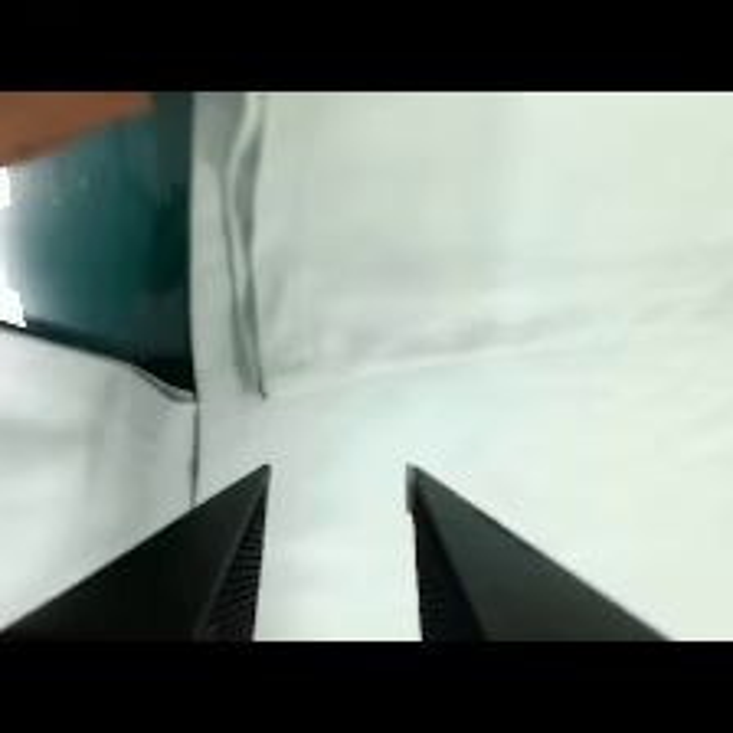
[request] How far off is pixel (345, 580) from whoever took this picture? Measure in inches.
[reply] 11.4 inches
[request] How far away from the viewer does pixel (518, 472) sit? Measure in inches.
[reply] 11.7 inches
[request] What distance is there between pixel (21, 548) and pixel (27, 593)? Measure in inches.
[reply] 0.7 inches
